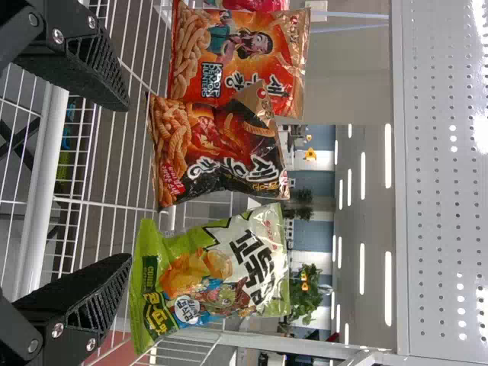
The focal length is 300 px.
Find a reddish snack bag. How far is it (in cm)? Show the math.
Pixel: (210, 149)
Edges: (154, 153), (279, 139)
Apparent size = √((279 - 154)² + (153 - 139)²) = 126 px
True size ≈ 17.0 cm
Distance = focal length · true size / apparent size = 300 · 17.0 / 126 = 40.5 cm
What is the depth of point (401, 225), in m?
0.43
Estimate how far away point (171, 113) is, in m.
0.41
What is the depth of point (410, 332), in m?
0.40
